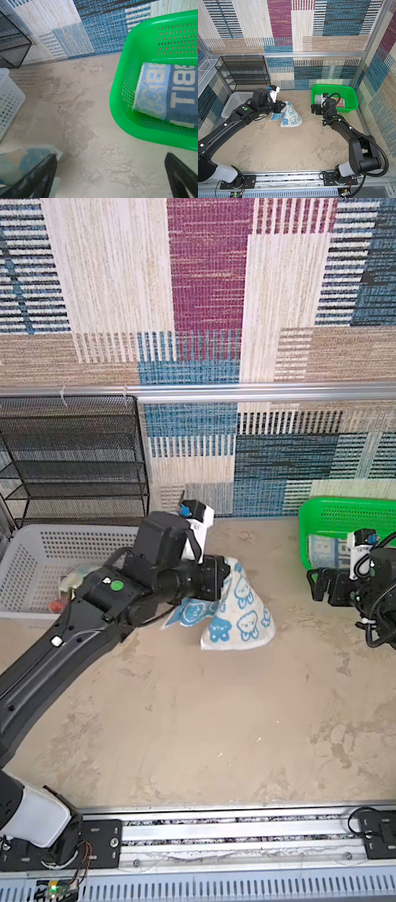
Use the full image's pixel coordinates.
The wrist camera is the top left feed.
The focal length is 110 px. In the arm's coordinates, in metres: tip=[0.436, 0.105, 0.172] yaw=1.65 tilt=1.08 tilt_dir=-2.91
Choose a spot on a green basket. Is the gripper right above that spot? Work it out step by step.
Green basket: pixel (194, 15)
Going straight down, the gripper lands at: (132, 170)
Error right in the image ≈ 0.173 m
Error up in the image ≈ 0.249 m
Image right, in the arm's axes = (cos(yaw), sin(yaw)) = (cos(1.65), sin(1.65)) = (-0.079, 0.997)
Image up, in the arm's axes = (-sin(yaw), cos(yaw)) = (-0.997, -0.079)
Move = error right × image right + error up × image up = 0.173 × (-0.079, 0.997) + 0.249 × (-0.997, -0.079) = (-0.262, 0.153) m
Goal = tip + move = (0.436, 0.105) + (-0.262, 0.153) = (0.174, 0.258) m
Distance to move = √((-0.262)² + 0.153²) = 0.303 m
Lined up (within 0.02 m)? 0.303 ≥ 0.02, so no
